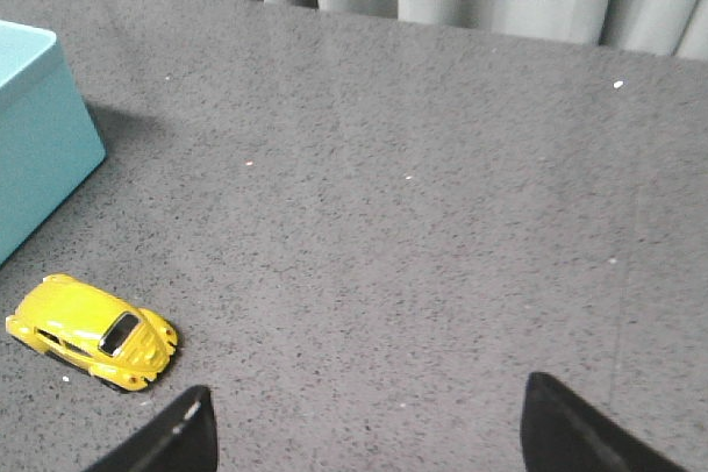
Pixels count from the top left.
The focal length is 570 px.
Q1. how far do the fingers have to go forward to get to the yellow beetle
Measure in centimetres.
A1. Something like 18.6 cm.

Q2. Based on this wrist cam shot, is the yellow beetle left of where the TCP is now? (Y/N)
A2. Y

Q3. If the end effector wanted to touch the blue box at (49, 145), how should it shift along each of its own axes? Measure in centimetres.
A3. Roughly 22.3 cm to the left, 0.8 cm up and 30.2 cm forward.

